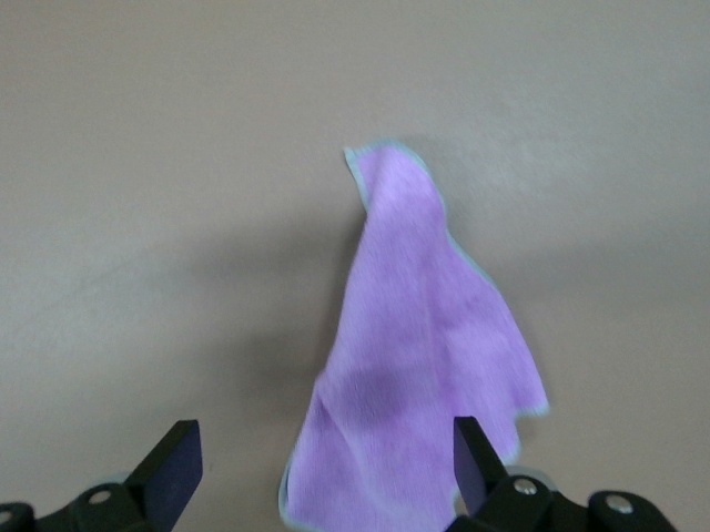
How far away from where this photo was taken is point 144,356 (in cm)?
28.9

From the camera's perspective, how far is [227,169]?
10.64 inches

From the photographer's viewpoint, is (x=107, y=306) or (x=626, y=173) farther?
(x=107, y=306)

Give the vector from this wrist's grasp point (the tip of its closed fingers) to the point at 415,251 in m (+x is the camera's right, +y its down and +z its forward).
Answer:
(0.044, -0.069, 0.085)

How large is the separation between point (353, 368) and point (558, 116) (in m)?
0.19

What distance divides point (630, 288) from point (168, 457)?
0.26 meters

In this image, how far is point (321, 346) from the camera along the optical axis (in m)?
0.28

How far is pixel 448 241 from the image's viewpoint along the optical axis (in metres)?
0.26

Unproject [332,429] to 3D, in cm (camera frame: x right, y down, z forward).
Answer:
(-1.6, 10.1, 26.7)

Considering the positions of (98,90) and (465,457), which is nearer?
(465,457)

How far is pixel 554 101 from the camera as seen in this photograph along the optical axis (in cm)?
25.0

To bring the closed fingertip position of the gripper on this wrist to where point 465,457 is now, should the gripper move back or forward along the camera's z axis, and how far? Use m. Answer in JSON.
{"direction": "back", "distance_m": 0.032}

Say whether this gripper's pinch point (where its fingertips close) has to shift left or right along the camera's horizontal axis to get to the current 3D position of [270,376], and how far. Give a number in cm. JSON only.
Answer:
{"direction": "left", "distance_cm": 4.7}

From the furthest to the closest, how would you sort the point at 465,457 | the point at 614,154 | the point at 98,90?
1. the point at 98,90
2. the point at 614,154
3. the point at 465,457

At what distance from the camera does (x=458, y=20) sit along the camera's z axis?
0.822ft

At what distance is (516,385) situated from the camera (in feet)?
0.87

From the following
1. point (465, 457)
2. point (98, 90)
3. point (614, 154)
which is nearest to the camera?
point (465, 457)

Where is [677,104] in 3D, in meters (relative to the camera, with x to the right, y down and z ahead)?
(0.184, -0.094, 0.245)

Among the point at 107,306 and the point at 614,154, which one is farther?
the point at 107,306

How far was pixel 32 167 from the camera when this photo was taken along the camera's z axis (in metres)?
0.28

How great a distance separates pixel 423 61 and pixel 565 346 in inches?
7.68

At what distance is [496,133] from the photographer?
0.26 meters

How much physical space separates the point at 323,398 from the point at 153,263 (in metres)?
0.14

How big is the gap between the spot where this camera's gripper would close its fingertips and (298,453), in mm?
126

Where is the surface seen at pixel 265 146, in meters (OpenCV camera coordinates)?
(-0.057, -0.075, 0.267)

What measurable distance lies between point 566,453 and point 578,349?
70 millimetres

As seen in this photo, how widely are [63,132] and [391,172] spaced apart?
215 mm
